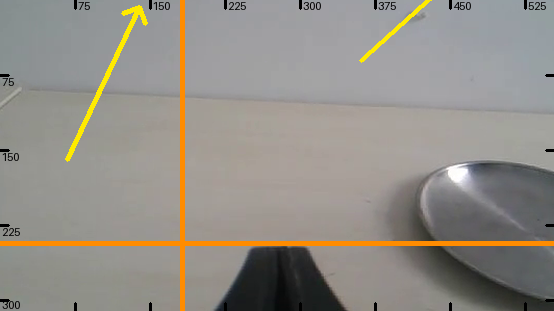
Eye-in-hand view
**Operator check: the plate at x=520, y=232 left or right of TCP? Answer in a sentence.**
The plate at x=520, y=232 is positioned to the gripper's right.

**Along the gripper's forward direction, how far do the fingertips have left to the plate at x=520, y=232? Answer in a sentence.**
Along where the gripper points, the separation between its tips and the plate at x=520, y=232 is 30.5cm.

